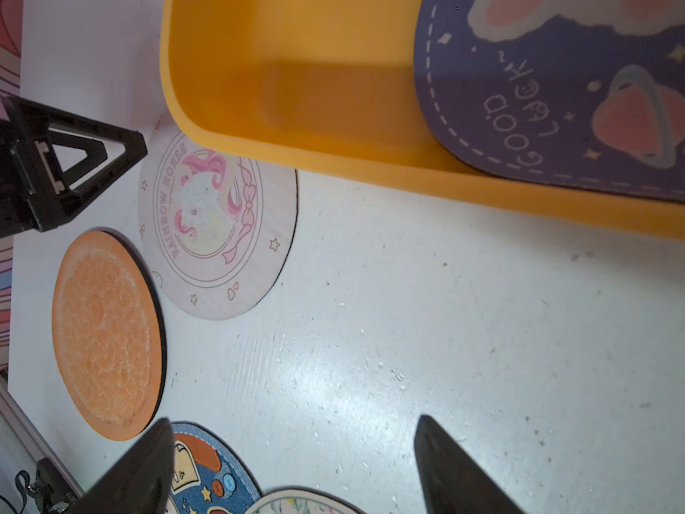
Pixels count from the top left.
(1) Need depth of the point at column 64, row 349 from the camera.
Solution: Looks like 0.343 metres.
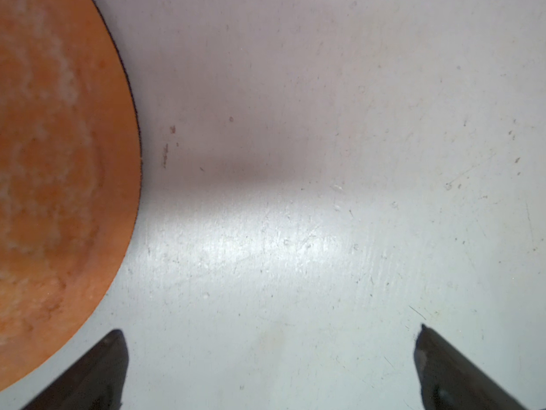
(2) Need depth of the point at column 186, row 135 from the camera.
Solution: Looks like 0.126 metres.
